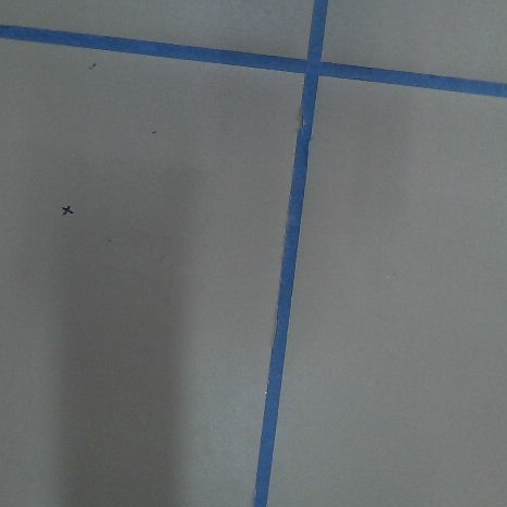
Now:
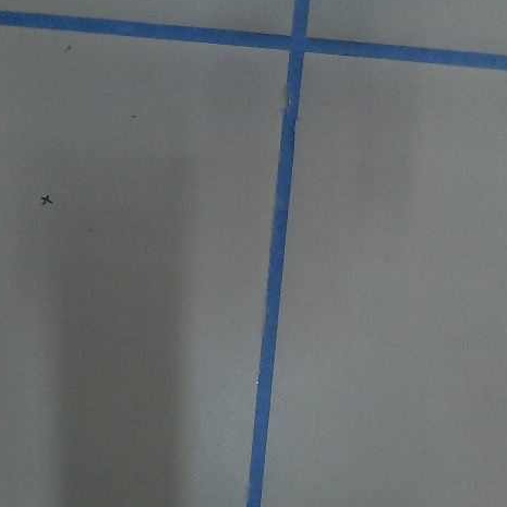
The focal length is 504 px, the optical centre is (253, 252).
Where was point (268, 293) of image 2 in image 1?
[279, 306]
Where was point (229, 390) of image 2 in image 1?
[238, 400]
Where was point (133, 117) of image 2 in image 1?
[153, 132]
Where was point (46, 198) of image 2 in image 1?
[67, 209]
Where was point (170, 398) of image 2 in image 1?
[180, 406]
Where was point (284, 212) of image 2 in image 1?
[295, 227]
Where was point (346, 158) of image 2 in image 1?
[356, 178]
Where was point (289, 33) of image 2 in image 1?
[305, 57]
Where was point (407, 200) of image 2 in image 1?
[414, 219]
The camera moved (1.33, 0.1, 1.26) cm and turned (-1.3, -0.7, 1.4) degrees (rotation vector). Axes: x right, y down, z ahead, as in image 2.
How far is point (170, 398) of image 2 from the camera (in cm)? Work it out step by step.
Same point in image 1: (180, 406)
Lens distortion: small
Without the rotation = (180, 406) rotated by (1.3, 0.7, -1.4) degrees = (190, 395)
Disparity in x = 190 - 170 = 20 px
Pixels from centre = 190 - 253 = -63 px
Depth = (focal length * move right - pixels from centre * move ahead) / disparity = (504 * 1.33 - (-63) * 1.26) / 20 = (670.32 - (-79.38)) / 20 = 749.7 / 20 = 37.5 cm
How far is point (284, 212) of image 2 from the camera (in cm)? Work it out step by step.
Same point in image 1: (295, 227)
Lens distortion: small
Without the rotation = (295, 227) rotated by (1.3, 0.7, -1.4) degrees = (301, 214)
Disparity in x = 301 - 284 = 17 px
Pixels from centre = 301 - 253 = 48 px
Depth = (focal length * move right - pixels from centre * move ahead) / disparity = (504 * 1.33 - 48 * 1.26) / 17 = (670.32 - 60.48) / 17 = 609.84 / 17 = 35.9 cm
